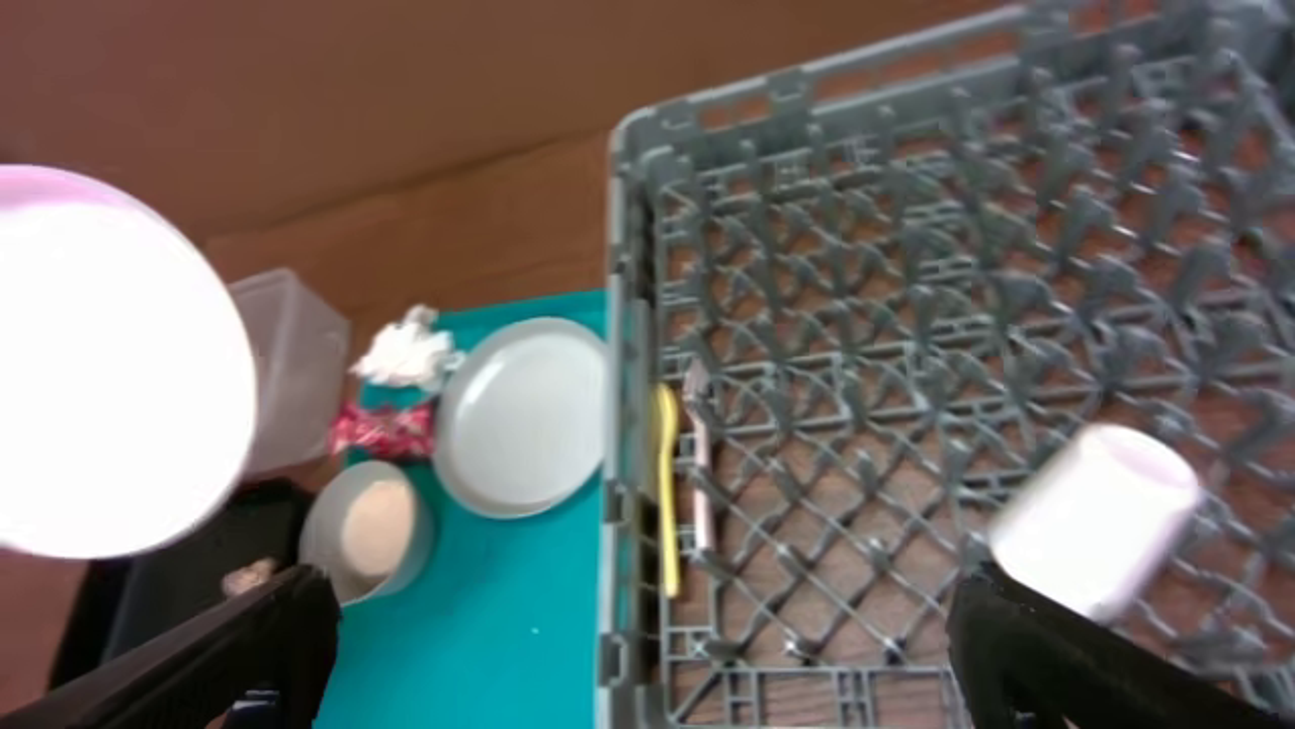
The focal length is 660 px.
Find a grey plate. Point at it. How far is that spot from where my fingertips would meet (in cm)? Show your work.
Where the fingertips would meet: at (640, 602), depth ≈ 9.5 cm
Grey plate: at (523, 414), depth ≈ 59.9 cm
Forward = object depth - fingertip depth = 59.9 - 9.5 = 50.4 cm
Right of the fingertips ≈ -10.8 cm
Down from the fingertips ≈ 1.3 cm
Distance = sqrt(forward^2 + right^2 + down^2) = sqrt(50.4^2 + (-10.8)^2 + 1.3^2) = 51.6 cm
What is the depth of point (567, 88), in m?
0.685
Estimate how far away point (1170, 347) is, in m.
0.427
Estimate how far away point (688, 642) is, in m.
0.453
